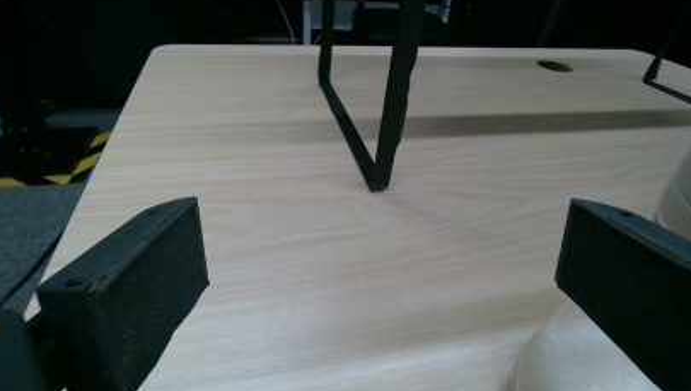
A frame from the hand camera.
Of the spot at x=75, y=81 and the spot at x=531, y=233, the more distant from the viewpoint is the spot at x=75, y=81.
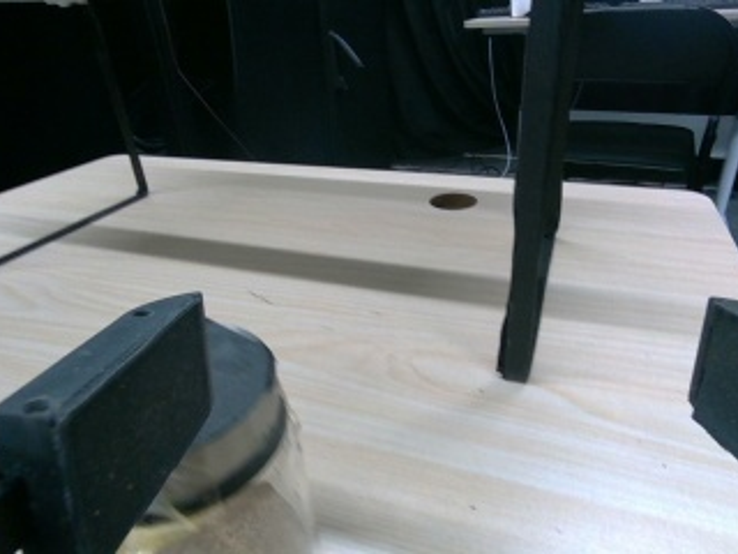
Of the spot at x=374, y=400 and the spot at x=623, y=135, the more distant from the viewpoint is the spot at x=623, y=135.
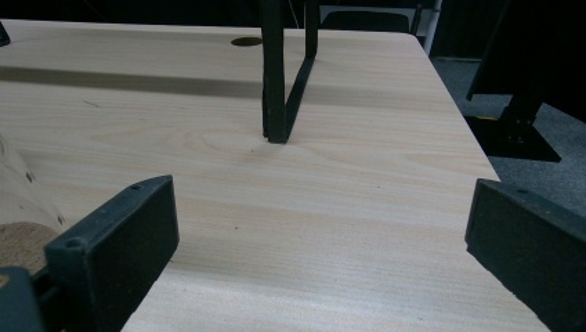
Of the spot at x=220, y=22 and the spot at x=173, y=115, the more distant from the viewpoint is the spot at x=220, y=22.
